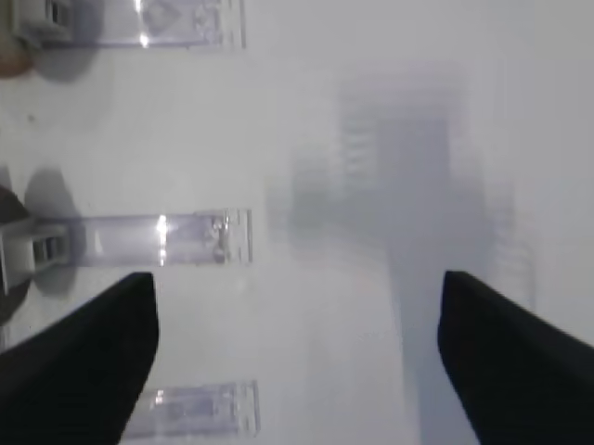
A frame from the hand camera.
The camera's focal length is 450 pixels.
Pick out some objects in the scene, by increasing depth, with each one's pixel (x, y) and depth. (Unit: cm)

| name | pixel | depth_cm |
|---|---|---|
| brown round object | [15, 60] | 25.9 |
| brown round object | [11, 209] | 26.8 |
| clear plastic tube | [95, 23] | 28.8 |
| clear plastic tube | [213, 236] | 30.6 |
| clear plastic tube | [231, 409] | 32.1 |

